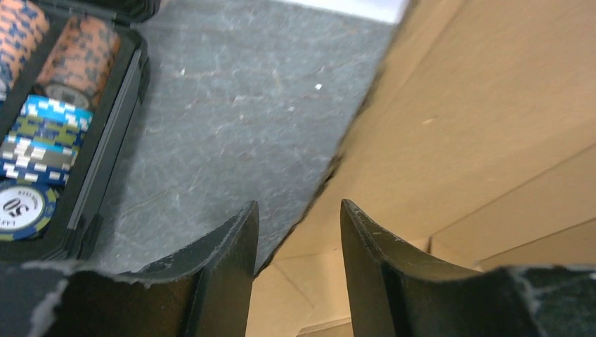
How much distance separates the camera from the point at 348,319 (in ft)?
0.878

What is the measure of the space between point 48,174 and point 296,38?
0.317 meters

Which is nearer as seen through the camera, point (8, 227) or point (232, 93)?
point (8, 227)

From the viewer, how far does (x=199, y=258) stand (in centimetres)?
8.2

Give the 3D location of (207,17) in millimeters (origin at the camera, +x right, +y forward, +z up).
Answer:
(-116, 369, 185)

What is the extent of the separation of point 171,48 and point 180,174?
0.503 ft

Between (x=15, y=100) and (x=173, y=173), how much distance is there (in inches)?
4.56

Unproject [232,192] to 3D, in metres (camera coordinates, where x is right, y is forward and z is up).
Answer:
(-0.066, 0.284, -0.022)

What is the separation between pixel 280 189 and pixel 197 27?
221mm

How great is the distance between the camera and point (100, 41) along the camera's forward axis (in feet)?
0.767

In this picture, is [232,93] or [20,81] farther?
[232,93]

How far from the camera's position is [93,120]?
0.718 ft

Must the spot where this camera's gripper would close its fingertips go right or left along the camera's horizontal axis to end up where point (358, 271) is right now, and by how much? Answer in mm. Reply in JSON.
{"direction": "right", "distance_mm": 21}

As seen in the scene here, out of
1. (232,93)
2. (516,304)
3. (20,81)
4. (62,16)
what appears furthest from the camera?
(232,93)

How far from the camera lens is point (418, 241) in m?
0.329

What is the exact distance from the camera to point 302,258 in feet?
0.897

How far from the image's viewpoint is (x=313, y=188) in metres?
0.314

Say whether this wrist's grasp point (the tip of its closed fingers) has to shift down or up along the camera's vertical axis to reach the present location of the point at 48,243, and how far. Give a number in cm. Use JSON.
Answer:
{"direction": "down", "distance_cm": 2.5}

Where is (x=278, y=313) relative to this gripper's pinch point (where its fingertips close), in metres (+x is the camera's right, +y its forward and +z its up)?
(-0.018, 0.099, -0.100)

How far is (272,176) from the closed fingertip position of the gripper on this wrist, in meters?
0.159

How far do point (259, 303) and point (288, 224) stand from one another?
74mm

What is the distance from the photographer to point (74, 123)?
20.5 centimetres

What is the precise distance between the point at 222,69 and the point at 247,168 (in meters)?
0.125

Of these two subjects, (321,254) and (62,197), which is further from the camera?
(321,254)

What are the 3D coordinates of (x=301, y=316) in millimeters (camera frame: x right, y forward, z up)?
(-1, 254, -124)

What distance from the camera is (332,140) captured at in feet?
1.144

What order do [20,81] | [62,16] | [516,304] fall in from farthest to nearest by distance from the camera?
[62,16]
[20,81]
[516,304]
